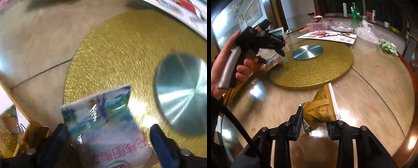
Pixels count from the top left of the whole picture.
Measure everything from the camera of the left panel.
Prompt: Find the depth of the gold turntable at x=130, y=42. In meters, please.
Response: 0.167 m

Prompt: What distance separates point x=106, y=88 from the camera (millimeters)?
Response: 142 mm

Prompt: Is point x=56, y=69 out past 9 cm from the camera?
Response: yes

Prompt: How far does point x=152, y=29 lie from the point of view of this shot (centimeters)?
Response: 17.8 cm

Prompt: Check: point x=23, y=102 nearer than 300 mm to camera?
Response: yes

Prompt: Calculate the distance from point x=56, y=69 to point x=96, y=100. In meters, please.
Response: 0.095 m

